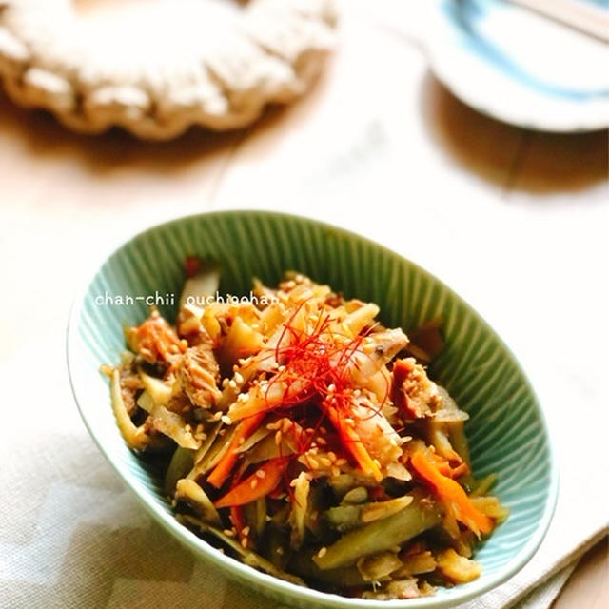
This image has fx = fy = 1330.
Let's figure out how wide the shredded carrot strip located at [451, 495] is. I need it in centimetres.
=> 0.7 cm.
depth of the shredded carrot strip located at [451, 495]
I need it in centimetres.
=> 36.7 cm.
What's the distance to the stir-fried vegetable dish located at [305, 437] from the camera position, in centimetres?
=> 36.2 cm.
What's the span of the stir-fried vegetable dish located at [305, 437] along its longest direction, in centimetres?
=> 11.7 cm.
